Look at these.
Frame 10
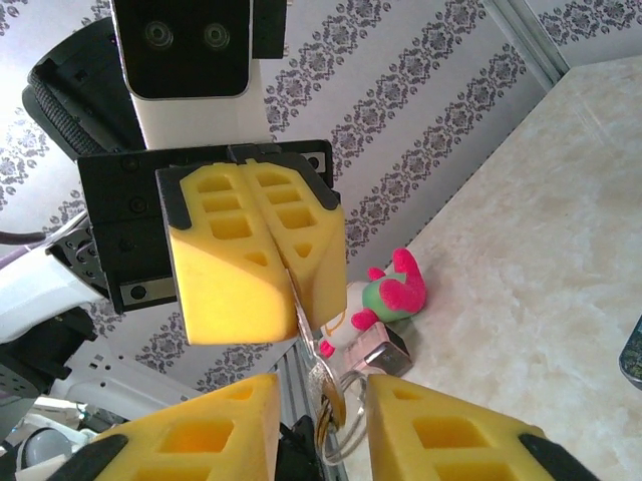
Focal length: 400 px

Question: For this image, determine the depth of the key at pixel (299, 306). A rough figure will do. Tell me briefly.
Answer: Roughly 95 millimeters from the viewpoint.

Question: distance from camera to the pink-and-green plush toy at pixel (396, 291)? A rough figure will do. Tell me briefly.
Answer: 551 millimeters from the camera.

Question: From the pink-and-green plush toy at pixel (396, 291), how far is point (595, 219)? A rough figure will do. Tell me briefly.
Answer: Best guess: 252 millimeters.

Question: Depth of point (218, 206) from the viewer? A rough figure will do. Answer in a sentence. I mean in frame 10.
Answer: The camera is 116 millimeters from point (218, 206).

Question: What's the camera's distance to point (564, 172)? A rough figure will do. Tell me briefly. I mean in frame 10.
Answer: 540 millimeters or so.

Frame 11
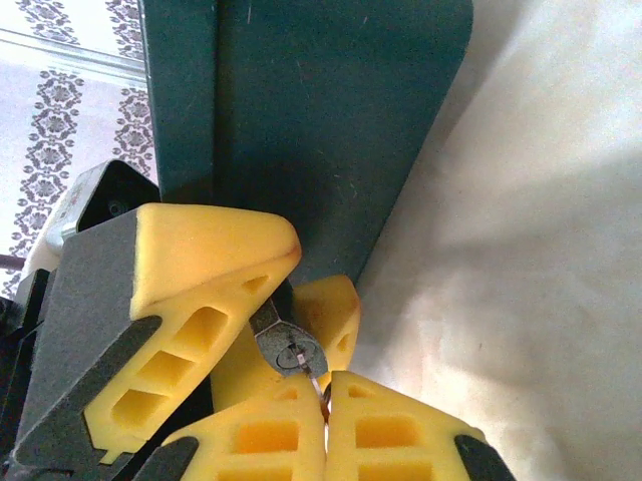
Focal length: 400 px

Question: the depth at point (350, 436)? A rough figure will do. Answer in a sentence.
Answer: The depth is 64 millimeters.

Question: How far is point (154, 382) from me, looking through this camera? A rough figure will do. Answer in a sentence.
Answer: That's 83 millimeters.

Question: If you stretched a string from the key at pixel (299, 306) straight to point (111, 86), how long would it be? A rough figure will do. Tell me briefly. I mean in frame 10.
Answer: 167 millimeters

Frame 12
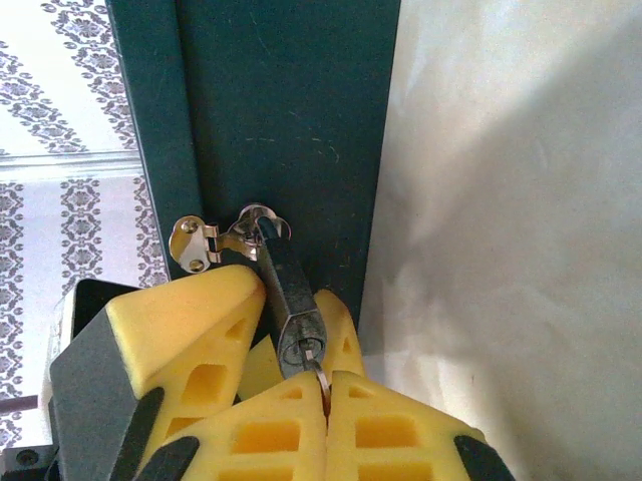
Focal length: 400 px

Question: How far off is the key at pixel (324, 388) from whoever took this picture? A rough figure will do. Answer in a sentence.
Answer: The camera is 81 millimeters from the key at pixel (324, 388).

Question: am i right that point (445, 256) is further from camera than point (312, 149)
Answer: No

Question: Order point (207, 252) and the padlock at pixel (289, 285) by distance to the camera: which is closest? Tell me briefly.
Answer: Going with the padlock at pixel (289, 285).

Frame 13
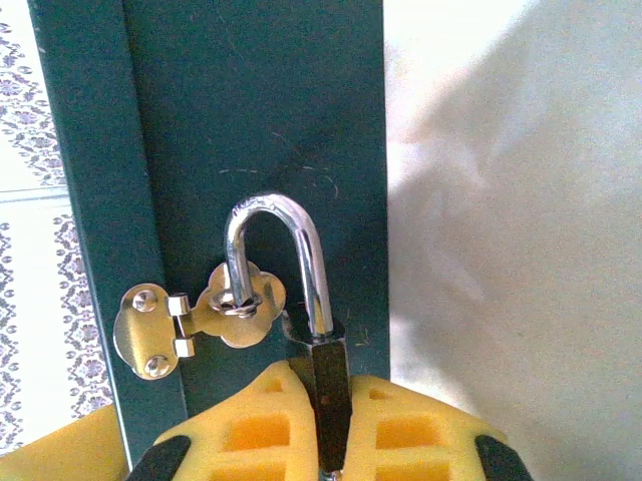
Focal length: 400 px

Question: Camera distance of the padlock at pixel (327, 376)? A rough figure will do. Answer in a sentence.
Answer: The depth is 77 millimeters.

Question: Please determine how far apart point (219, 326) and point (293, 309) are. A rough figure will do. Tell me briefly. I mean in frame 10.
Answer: Around 22 millimeters, point to point.

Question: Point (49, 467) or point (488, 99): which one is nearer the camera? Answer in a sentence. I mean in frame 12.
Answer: The closer one is point (488, 99).

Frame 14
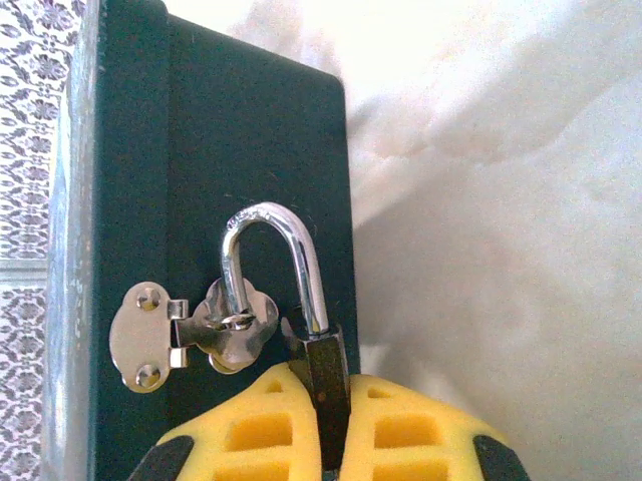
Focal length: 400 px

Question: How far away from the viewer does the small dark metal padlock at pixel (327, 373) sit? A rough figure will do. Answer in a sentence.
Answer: It's about 78 millimeters away.

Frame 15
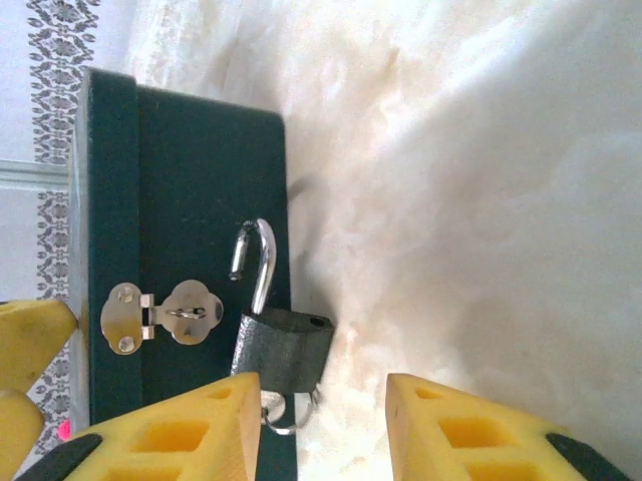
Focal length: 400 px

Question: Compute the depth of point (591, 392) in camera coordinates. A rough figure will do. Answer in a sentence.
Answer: I'd say 75 millimeters.

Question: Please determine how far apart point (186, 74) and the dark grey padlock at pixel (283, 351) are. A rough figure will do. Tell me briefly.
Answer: Looks like 244 millimeters.

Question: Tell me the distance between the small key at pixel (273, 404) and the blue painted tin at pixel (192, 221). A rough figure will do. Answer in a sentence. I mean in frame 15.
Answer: I get 76 millimeters.

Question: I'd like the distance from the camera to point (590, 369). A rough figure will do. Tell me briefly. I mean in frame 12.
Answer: Looks like 61 millimeters.

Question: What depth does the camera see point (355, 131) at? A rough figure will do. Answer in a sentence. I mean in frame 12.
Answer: The camera is 124 millimeters from point (355, 131).

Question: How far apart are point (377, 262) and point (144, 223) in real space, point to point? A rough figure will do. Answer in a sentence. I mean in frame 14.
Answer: I'd say 65 millimeters.

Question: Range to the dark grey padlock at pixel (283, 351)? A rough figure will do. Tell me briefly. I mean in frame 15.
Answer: Roughly 135 millimeters.

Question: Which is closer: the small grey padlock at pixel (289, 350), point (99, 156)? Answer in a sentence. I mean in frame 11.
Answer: The nearer one is the small grey padlock at pixel (289, 350).

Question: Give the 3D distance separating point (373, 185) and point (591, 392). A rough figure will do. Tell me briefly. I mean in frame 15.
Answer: Around 77 millimeters, point to point.

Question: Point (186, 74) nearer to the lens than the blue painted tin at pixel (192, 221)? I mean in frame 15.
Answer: No

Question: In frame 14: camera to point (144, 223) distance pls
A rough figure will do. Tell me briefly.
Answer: 90 millimeters, roughly.

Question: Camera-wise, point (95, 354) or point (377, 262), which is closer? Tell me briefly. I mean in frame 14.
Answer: Point (95, 354).

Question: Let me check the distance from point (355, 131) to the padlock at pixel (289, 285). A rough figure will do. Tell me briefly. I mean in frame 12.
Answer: 54 millimeters or so.

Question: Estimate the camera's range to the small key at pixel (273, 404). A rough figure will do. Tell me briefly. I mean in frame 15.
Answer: 148 millimeters from the camera.

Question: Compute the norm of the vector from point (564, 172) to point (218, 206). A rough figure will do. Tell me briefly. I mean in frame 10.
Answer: Looks like 567 millimeters.

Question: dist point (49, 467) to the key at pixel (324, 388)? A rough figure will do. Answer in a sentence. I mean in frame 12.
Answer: It comes to 99 millimeters.

